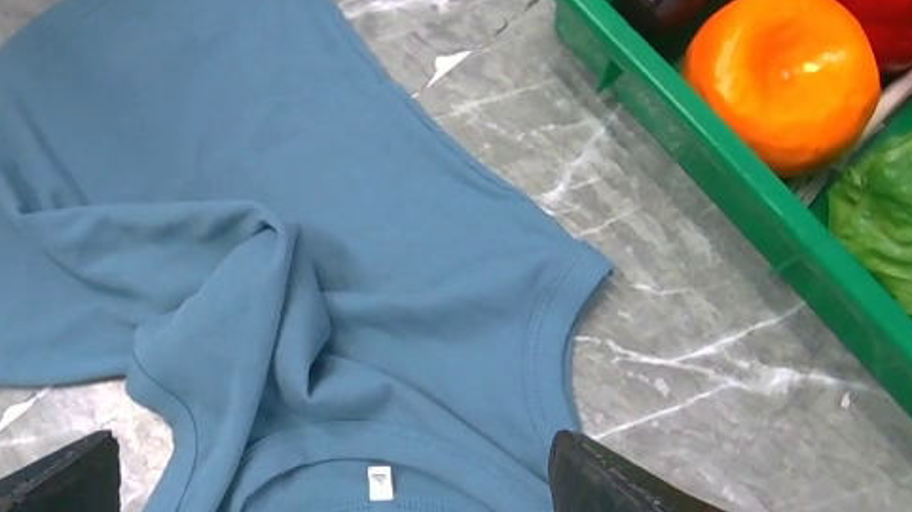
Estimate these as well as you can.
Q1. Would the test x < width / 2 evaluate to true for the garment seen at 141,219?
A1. Yes

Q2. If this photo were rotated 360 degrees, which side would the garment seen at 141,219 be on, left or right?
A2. Left

